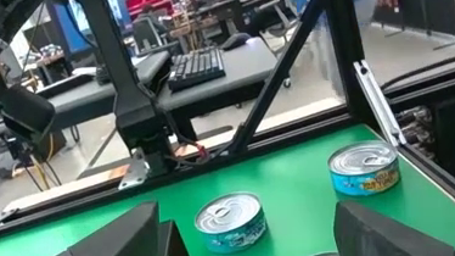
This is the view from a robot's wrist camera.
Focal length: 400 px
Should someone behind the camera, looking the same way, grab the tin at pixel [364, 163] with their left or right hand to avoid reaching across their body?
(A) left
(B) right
(B) right
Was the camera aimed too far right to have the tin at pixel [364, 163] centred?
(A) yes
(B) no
(B) no
